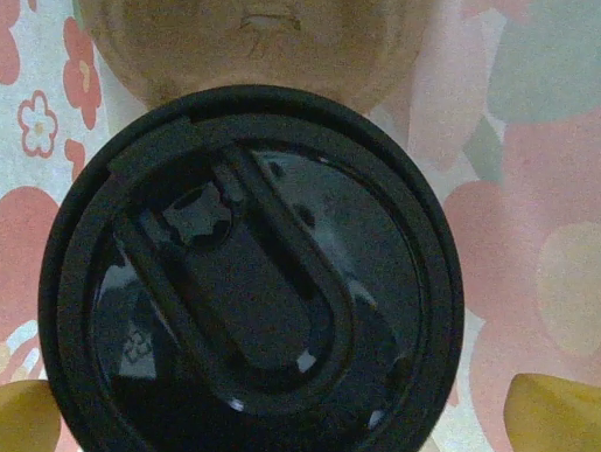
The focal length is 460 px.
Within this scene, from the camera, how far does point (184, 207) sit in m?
0.085

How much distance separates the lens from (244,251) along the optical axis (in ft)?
0.275

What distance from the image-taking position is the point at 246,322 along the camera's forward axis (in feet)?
0.272

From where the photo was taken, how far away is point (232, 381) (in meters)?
0.081

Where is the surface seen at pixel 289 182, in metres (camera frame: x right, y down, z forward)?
(-0.002, -0.008, 0.088)

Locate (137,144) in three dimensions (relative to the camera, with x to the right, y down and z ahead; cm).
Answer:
(-3.1, -1.5, 8.4)

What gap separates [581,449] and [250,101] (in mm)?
84

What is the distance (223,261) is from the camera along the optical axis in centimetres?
8.4

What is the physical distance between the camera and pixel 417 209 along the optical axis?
3.51 inches

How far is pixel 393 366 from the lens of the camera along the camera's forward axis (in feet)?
0.293

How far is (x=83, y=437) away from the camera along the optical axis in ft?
0.268

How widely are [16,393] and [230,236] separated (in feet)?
0.160

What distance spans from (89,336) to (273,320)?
0.116 feet

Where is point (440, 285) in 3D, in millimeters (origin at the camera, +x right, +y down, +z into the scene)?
(27, 11, 89)

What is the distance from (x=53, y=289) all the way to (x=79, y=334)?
1.0 centimetres

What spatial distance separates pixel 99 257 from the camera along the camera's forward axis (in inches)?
3.29

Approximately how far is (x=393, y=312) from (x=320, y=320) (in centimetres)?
1.5
